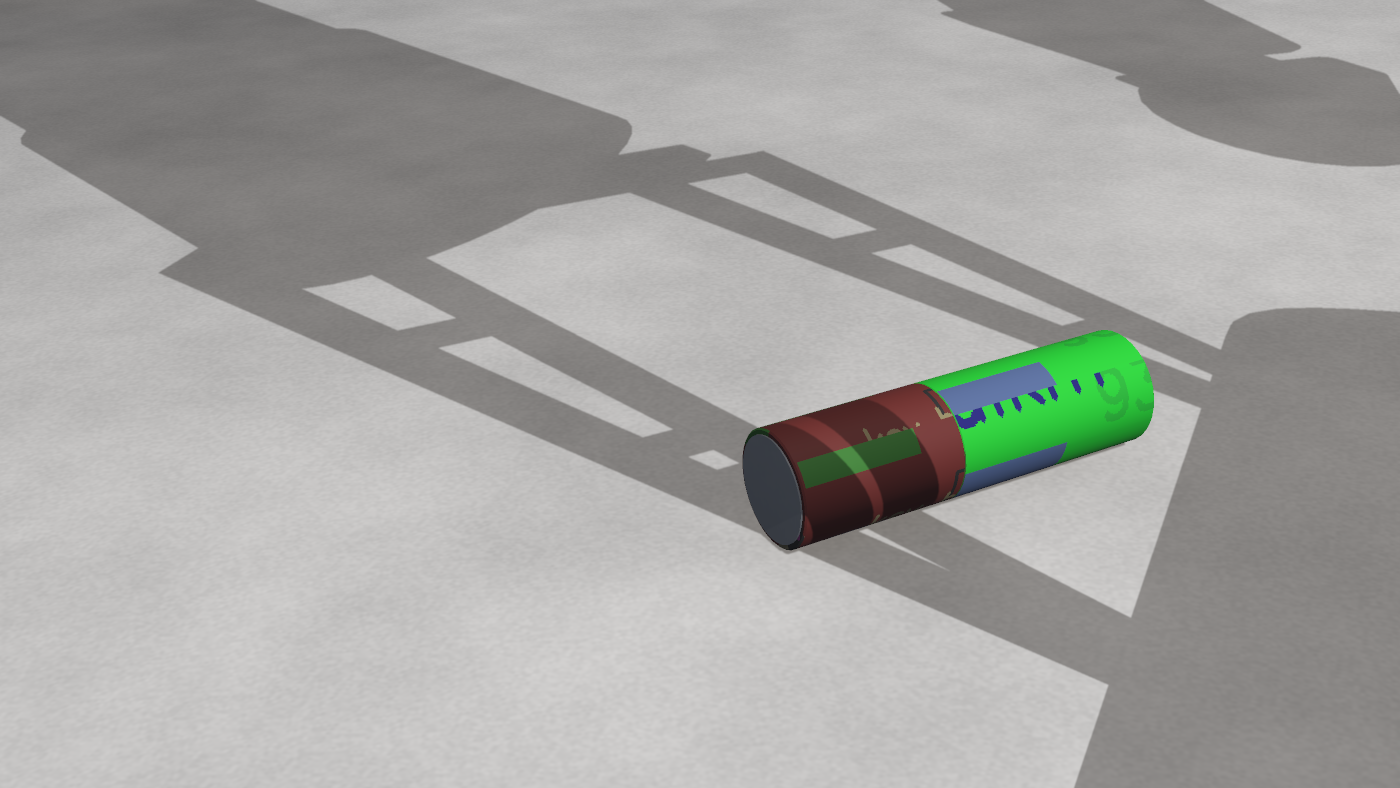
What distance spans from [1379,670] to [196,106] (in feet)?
0.93

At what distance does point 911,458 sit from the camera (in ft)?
0.60

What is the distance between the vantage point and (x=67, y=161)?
0.33 m

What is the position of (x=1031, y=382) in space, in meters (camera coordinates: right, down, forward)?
(0.039, -0.001, 0.191)

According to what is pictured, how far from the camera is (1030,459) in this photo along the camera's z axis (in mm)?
191

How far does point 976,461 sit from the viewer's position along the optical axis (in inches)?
7.34

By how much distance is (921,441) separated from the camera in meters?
0.18

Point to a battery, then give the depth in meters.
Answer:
(944, 437), 0.184 meters

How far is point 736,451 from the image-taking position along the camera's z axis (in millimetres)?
206

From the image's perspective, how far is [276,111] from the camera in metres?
0.35

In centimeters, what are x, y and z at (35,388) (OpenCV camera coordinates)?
(-9.5, -0.1, 23.2)

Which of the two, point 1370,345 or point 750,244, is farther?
point 750,244

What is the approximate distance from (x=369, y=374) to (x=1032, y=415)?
9.6 cm

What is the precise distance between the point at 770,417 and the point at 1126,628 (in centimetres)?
6.2

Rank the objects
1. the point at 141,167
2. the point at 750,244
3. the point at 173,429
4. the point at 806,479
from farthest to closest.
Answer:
the point at 141,167 > the point at 750,244 > the point at 173,429 > the point at 806,479

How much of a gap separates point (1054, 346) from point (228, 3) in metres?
0.33

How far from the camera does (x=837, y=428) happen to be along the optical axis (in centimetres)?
18.1

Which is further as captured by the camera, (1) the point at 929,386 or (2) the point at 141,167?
(2) the point at 141,167
